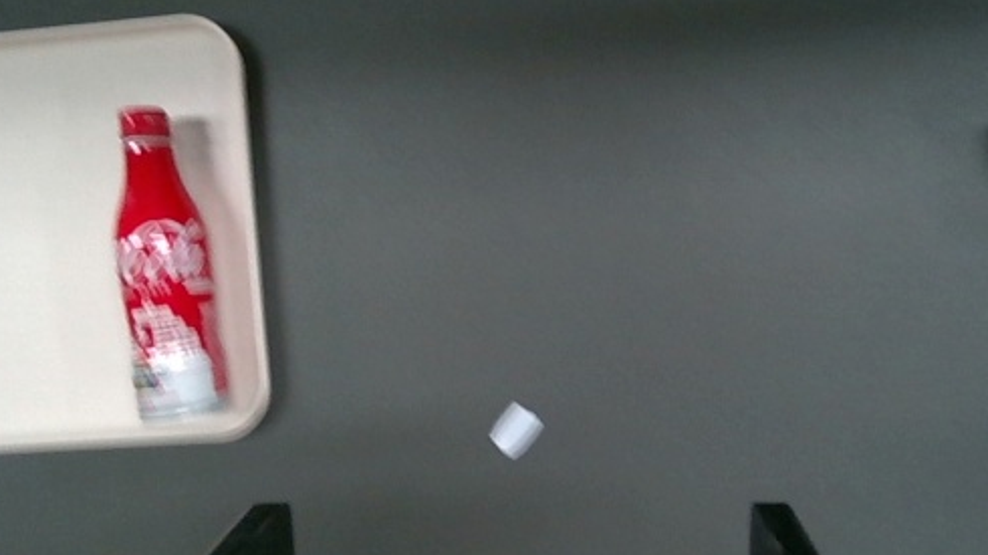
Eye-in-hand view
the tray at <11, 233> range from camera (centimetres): 51.7
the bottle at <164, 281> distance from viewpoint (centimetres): 46.8
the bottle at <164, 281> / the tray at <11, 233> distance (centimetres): 14.1
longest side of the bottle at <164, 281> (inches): 7.7
